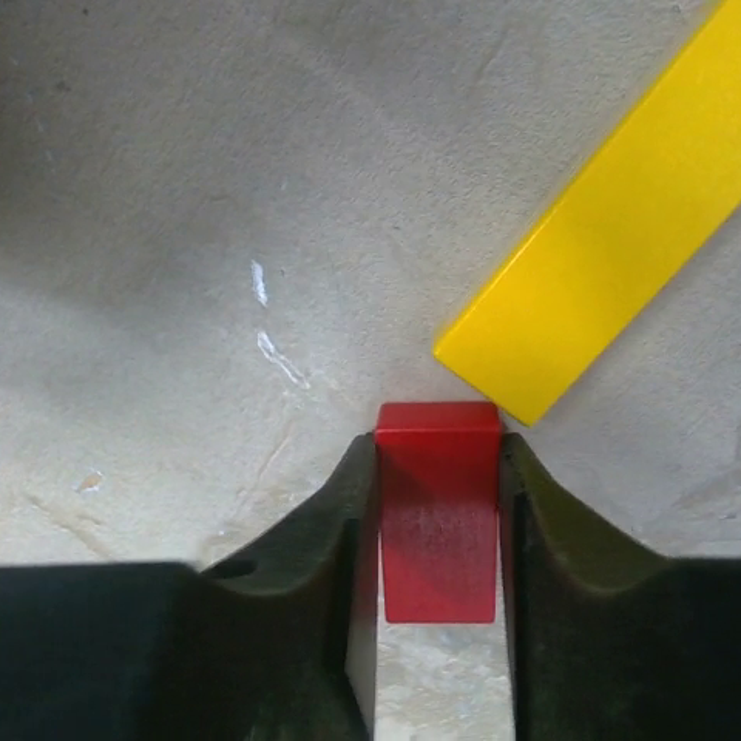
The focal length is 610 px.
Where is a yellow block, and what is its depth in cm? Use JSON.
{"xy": [737, 99], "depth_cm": 11.5}
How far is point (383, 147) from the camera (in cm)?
12.5
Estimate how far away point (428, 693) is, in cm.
18.6
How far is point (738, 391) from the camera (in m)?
0.15
